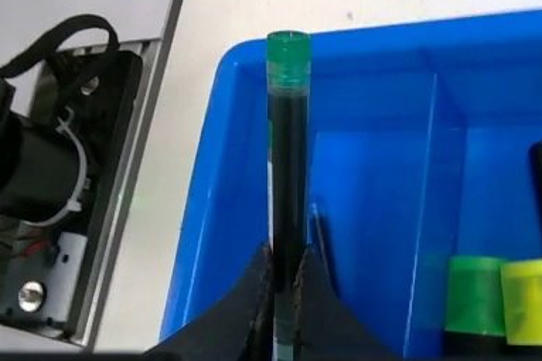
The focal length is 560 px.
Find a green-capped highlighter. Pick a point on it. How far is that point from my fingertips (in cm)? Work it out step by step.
Where the fingertips would meet: pixel (289, 257), depth ~ 14.9 cm
Green-capped highlighter: pixel (476, 300), depth ~ 23.1 cm
Ahead = object depth - fingertip depth = 23.1 - 14.9 = 8.2 cm
Right of the fingertips ~ 7.4 cm
Down from the fingertips ~ 2.7 cm
Distance = sqrt(ahead**2 + right**2 + down**2) = sqrt(8.2**2 + 7.4**2 + 2.7**2) = 11.4 cm
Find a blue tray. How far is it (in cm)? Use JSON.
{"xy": [426, 38], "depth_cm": 20.3}
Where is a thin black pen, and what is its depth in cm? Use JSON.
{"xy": [286, 130], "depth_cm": 11.9}
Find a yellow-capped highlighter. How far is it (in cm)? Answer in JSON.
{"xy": [537, 300], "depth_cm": 21.3}
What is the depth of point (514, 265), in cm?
22.1
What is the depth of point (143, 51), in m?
0.39
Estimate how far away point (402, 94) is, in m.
0.24
